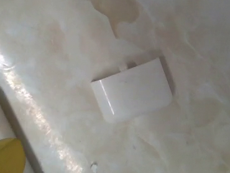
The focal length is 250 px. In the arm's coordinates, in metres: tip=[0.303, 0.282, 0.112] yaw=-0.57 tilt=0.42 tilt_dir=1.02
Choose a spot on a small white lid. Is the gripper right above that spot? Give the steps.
Small white lid: at (132, 89)
Where the gripper would land: (132, 100)
Offset right in the picture ≈ -0.001 m
Offset up in the picture ≈ 0.009 m
Picture right, in the arm's axes = (cos(yaw), sin(yaw)) = (cos(-0.57), sin(-0.57)) = (0.842, -0.540)
Picture up, in the arm's axes = (-sin(yaw), cos(yaw)) = (0.540, 0.842)
Move = offset right × picture right + offset up × picture up = -0.001 × (0.842, -0.540) + 0.009 × (0.540, 0.842) = (0.004, 0.008) m
New position = tip + move = (0.303, 0.282) + (0.004, 0.008) = (0.307, 0.290) m
Distance to move = √(0.004² + 0.008²) = 0.009 m
Lined up (within 0.02 m)? 0.009 < 0.02, so yes
